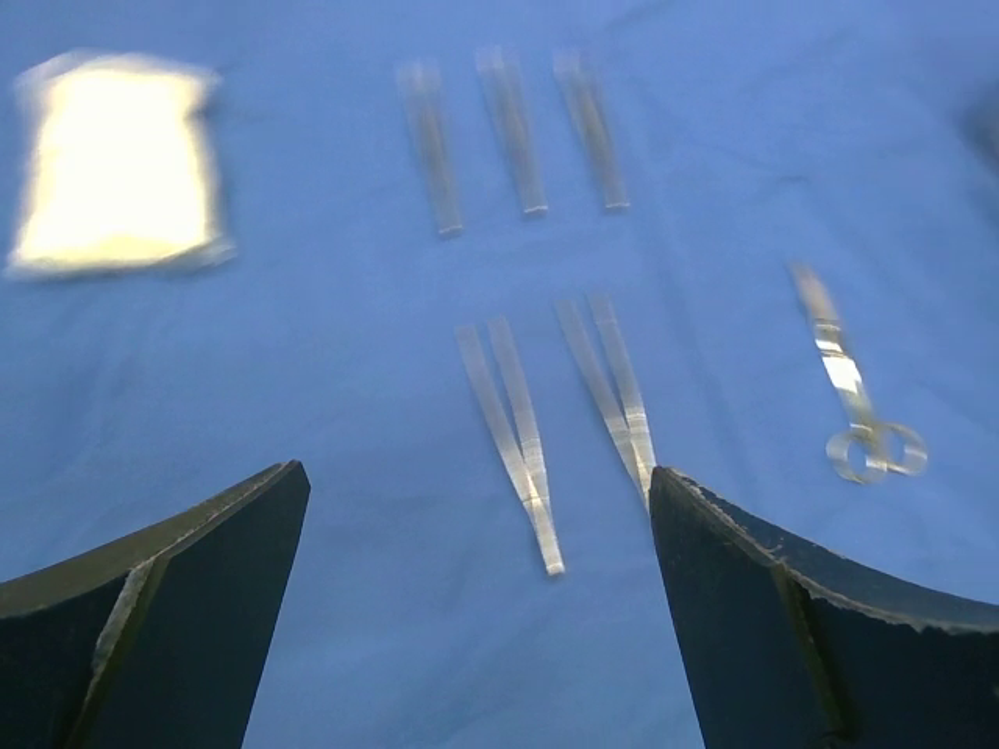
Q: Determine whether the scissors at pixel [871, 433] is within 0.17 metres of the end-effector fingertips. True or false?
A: False.
